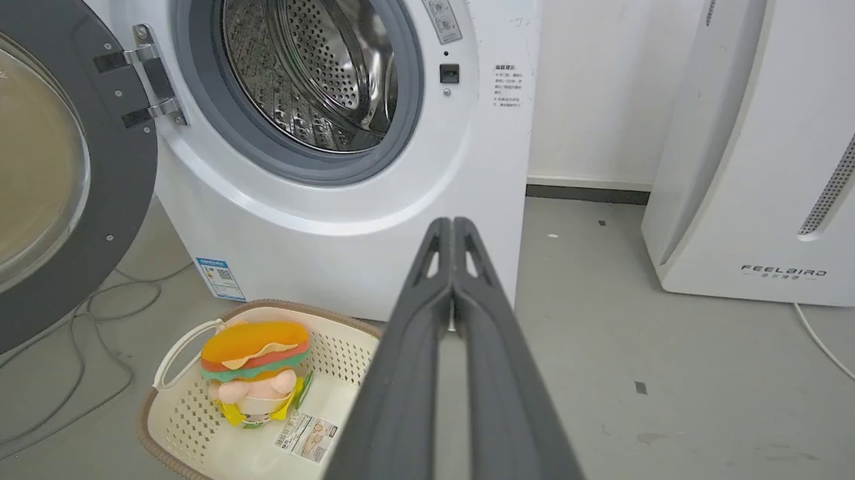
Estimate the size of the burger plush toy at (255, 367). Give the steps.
True size ≈ 15.6 cm
Edges: (255, 322), (255, 427)
Apparent size = 427 − 322 = 105 px
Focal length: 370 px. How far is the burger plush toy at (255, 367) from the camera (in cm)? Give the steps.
Distance = focal length × true size ÷ apparent size = 370 × 15.6 ÷ 105 = 55.0 cm
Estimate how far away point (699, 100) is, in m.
0.61
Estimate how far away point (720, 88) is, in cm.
54.9
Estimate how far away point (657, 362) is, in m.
0.63
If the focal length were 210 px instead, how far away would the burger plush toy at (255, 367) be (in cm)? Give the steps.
Distance = focal length × true size ÷ apparent size = 210 × 15.6 ÷ 105 = 31.2 cm
